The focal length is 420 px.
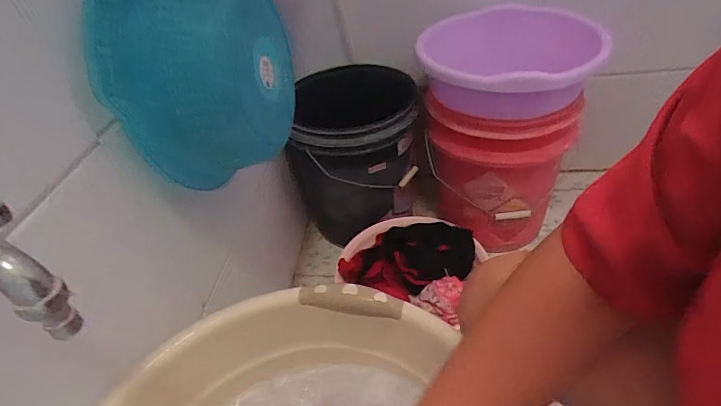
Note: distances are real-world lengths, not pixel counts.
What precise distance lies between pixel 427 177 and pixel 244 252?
544 millimetres

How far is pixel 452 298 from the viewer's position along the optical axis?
795mm

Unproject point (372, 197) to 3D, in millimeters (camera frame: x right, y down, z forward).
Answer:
(29, -14, 1002)

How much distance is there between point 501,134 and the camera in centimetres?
78.9

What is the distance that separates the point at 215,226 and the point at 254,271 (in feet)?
0.608

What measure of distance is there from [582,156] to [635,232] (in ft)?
3.445

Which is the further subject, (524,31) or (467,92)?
(524,31)

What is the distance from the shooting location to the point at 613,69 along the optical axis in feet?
3.303

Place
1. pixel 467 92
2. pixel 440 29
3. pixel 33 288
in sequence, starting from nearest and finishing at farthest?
pixel 33 288
pixel 467 92
pixel 440 29

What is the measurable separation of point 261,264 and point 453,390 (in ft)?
2.686

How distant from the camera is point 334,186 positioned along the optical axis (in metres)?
0.953

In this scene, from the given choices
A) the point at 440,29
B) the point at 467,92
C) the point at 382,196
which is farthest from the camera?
the point at 382,196

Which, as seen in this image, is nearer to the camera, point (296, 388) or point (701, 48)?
point (296, 388)

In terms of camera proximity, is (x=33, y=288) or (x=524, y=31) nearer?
(x=33, y=288)

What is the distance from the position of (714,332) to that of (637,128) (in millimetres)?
1127

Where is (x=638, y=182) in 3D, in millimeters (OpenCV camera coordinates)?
(165, -12, 249)

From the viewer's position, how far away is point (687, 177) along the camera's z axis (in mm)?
221

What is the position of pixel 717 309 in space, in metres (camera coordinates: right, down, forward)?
(0.177, 0.053, 0.208)

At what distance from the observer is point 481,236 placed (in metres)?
1.025

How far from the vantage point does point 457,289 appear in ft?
2.610

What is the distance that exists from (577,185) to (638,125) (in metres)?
0.219

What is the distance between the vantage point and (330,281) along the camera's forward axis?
107.3 cm

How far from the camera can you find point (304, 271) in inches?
42.57
